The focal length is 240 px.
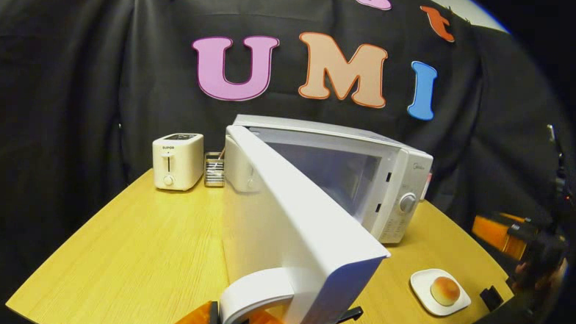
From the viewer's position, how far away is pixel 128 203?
1.461 feet

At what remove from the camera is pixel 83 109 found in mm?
495

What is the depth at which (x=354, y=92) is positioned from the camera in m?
0.778

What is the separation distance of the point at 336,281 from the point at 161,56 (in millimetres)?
878

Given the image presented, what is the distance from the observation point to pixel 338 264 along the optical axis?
7.8 centimetres

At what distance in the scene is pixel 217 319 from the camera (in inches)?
3.65

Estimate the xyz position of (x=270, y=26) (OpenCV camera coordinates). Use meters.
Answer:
(-0.020, -0.546, 0.698)

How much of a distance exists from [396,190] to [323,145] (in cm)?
16.5

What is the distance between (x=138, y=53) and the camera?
63.7 centimetres

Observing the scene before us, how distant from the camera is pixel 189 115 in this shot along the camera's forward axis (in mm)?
737

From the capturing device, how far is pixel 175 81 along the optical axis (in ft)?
2.292

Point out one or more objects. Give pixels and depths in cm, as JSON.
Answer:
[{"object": "toaster", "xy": [177, 162], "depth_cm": 53.0}, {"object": "table", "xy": [126, 272], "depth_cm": 24.2}, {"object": "microwave door", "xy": [295, 236], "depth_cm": 10.5}, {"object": "white door handle", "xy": [250, 292], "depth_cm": 9.7}]

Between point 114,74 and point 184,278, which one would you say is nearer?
point 184,278

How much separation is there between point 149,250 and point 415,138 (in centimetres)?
98.2

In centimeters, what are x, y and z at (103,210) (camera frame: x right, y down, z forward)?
(-40.7, 11.0, 39.5)

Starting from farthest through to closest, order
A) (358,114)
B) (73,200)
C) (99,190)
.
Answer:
(358,114) → (99,190) → (73,200)

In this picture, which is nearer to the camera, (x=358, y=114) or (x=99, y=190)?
(x=99, y=190)

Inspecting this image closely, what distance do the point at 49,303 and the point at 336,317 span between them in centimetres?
35.5
